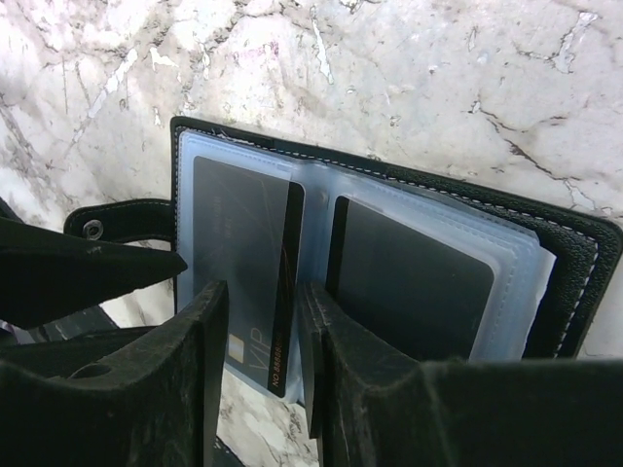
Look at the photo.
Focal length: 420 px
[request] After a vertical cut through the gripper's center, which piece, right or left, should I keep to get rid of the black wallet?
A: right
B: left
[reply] B
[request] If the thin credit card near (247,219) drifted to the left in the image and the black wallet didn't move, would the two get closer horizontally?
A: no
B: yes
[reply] A
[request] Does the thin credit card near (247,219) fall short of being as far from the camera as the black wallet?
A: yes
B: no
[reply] B
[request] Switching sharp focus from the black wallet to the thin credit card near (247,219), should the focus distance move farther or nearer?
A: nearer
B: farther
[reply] B
